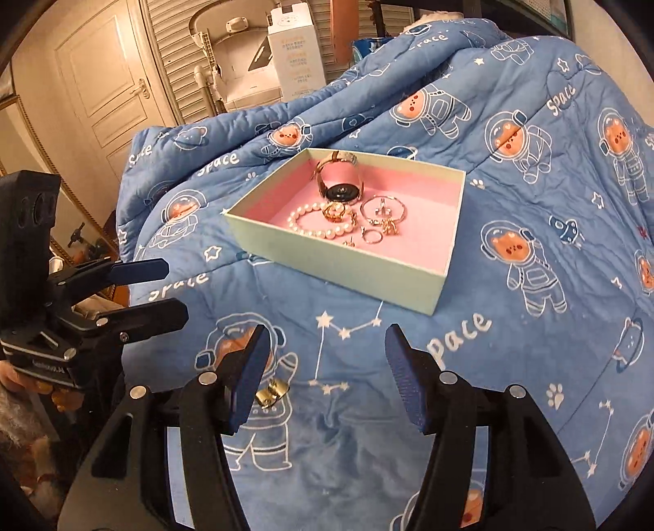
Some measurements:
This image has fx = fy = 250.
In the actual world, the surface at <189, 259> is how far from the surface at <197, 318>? 3.2 inches.
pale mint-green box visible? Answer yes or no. Yes.
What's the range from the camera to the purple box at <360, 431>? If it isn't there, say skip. skip
